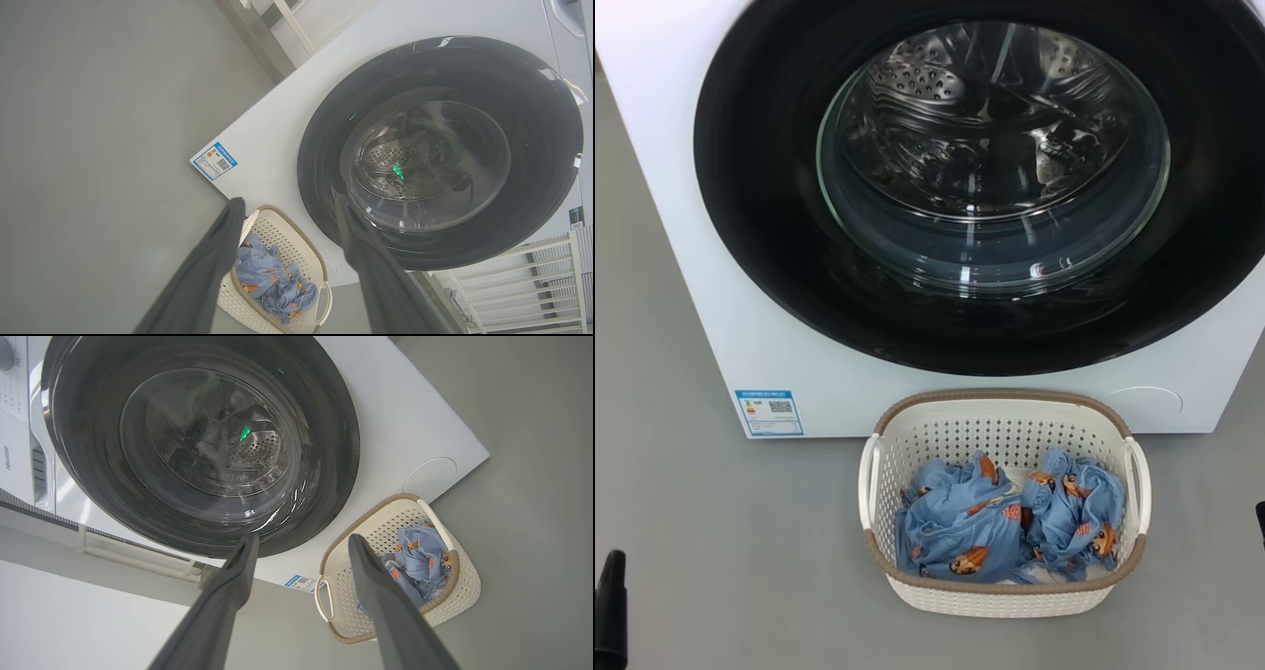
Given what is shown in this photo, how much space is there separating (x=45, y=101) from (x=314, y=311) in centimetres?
68.2

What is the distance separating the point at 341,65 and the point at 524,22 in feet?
0.796

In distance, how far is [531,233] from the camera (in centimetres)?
40.8

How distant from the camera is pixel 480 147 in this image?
0.409m

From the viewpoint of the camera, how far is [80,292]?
1.057 feet

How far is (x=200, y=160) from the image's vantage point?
532 mm

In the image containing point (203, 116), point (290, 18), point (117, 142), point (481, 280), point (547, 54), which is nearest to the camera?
point (547, 54)

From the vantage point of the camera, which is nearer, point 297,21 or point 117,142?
point 117,142

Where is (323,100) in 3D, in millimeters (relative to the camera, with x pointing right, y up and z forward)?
(46, 101, 383)

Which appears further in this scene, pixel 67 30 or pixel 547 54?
pixel 67 30

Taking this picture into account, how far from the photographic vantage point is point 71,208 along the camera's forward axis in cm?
35.3

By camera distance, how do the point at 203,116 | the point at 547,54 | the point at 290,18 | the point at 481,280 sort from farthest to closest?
the point at 481,280, the point at 290,18, the point at 203,116, the point at 547,54

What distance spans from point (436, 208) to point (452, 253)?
10.0cm

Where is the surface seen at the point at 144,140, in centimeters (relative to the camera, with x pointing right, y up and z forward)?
(-33.4, 4.6, 49.9)

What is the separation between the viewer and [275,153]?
18.85 inches

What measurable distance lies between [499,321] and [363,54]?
2.305m

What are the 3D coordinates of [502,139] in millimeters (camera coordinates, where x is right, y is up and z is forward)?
(352, 37, 377)

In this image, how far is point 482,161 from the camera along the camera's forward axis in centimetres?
42.0

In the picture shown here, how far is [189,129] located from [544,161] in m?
0.737

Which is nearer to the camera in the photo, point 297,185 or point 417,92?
point 417,92

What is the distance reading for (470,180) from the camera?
0.449m

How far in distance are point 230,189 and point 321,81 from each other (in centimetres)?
34.5

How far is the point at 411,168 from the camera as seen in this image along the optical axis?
19.11 inches
